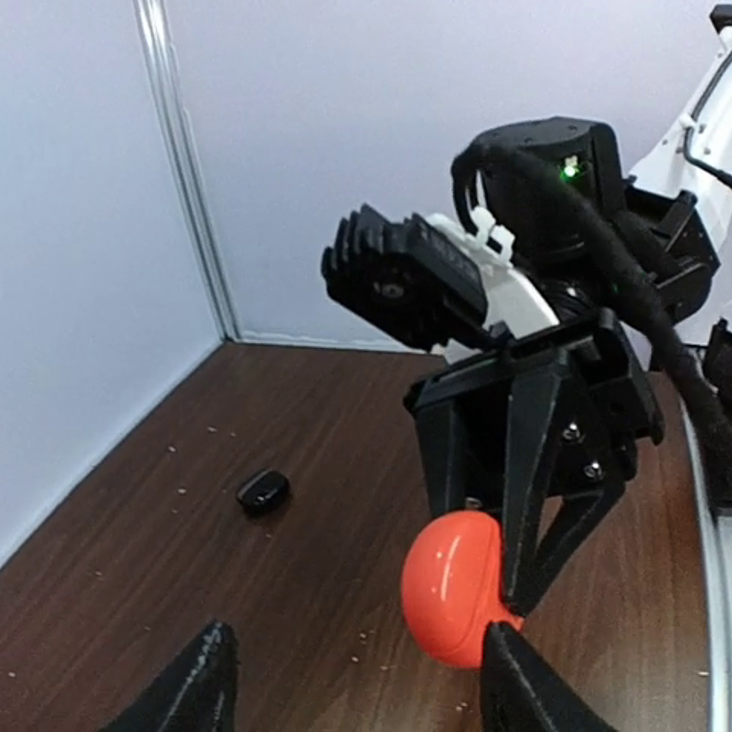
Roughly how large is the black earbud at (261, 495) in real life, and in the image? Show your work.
Actual size ~ 5.7 cm
Edges: (244, 513), (283, 474)
Apparent size = sqrt((283 - 244)**2 + (513 - 474)**2) = 55 px
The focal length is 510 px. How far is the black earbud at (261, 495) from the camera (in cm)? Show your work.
Depth = focal length * actual size / apparent size = 510 * 5.7 / 55 = 52.9 cm
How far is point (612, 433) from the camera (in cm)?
18.3
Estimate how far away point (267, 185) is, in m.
0.74
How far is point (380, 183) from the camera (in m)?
0.67
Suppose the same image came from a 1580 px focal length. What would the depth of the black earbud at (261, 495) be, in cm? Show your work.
Depth = focal length * actual size / apparent size = 1580 * 5.7 / 55 = 163.7 cm
